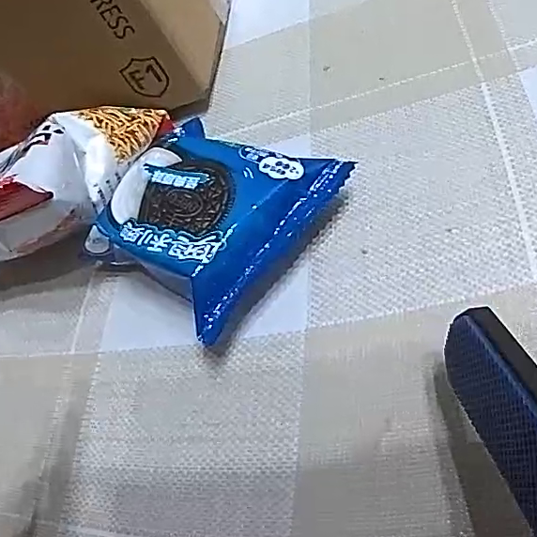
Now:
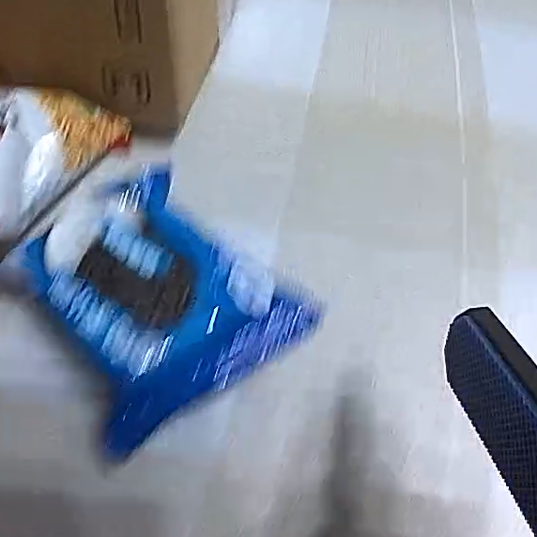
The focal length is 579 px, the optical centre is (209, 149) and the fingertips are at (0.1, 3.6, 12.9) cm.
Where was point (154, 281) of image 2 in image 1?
[198, 192]
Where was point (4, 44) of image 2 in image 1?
[44, 95]
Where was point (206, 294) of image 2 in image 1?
[243, 181]
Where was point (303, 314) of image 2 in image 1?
[341, 165]
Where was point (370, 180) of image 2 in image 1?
[377, 57]
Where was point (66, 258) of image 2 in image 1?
[128, 210]
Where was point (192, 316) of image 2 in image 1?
[237, 202]
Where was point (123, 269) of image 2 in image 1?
[172, 196]
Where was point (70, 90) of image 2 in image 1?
[107, 105]
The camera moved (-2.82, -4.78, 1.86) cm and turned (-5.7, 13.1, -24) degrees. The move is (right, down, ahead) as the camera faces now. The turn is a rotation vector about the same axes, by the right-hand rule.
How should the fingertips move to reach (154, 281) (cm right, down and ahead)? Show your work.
Same point in image 1: (198, 192)
Lens distortion: small
Corrected for the turn = (198, 192) rotated by (5.7, -13.1, 24) degrees = (61, 100)
Disparity in y = 100 - 281 = -181 px
Pixels from centre = 100 - 149 = -49 px
Depth = (focal length * move down - pixels from centre * move ahead) / disparity = (579 * (-4.78) - (-49) * 1.86) / (-181) = (-2767.62 - (-91.14)) / (-181) = -2676.48 / (-181) = 14.8 cm
Right of the camera = (x - centre x) * depth / focal length = (154 - 209) * 14.8 / 579 = -1.4 cm
Down from the camera = (y - centre y) * depth / focal length = (281 - 149) * 14.8 / 579 = 3.4 cm
From the fingertips = (right, down, depth) - fingertips = (-1.4, 3.4, 14.8) - (0.1, 3.6, 12.9) = (-1.5, -0.2, 1.9) cm
Between the fingers? no
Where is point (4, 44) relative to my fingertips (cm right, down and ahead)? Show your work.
Same point in image 1: (44, 95)
Lens distortion: significant, but it mostly cancels in the depth
Corrected for the turn = (44, 95) rotated by (5.7, -13.1, 24) degrees = (-58, -70)
Disparity in y = -70 - 44 = -114 px
Pixels from centre = -70 - 149 = -219 px
Depth = (focal length * move down - pixels from centre * move ahead) / disparity = (579 * (-4.78) - (-219) * 1.86) / (-114) = (-2767.62 - (-407.34)) / (-114) = -2360.28 / (-114) = 20.7 cm
Right of the camera ≈ -7.8 cm
Down from the camera ≈ -4.0 cm
From the fingertips = (right, down, depth) - fingertips = (-7.8, -4.0, 20.7) - (0.1, 3.6, 12.9) = (-7.9, -7.6, 7.8) cm
Between the fingers? no
